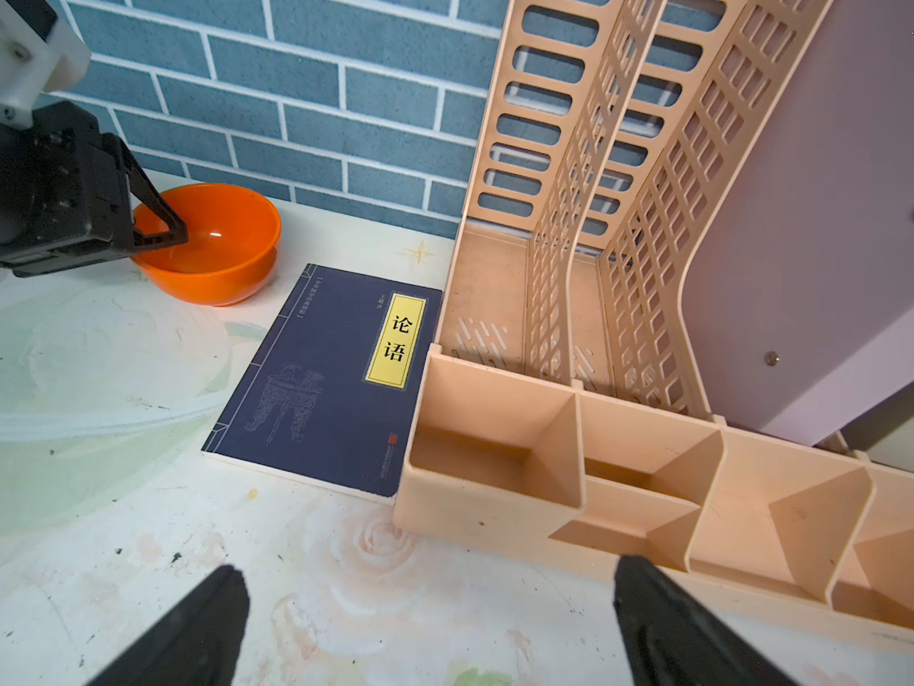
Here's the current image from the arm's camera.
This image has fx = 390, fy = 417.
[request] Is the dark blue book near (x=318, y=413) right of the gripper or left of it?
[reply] left
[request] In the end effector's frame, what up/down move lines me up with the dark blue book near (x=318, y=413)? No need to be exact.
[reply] down 3 in
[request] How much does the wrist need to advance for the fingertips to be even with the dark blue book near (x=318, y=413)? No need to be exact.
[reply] 7 in
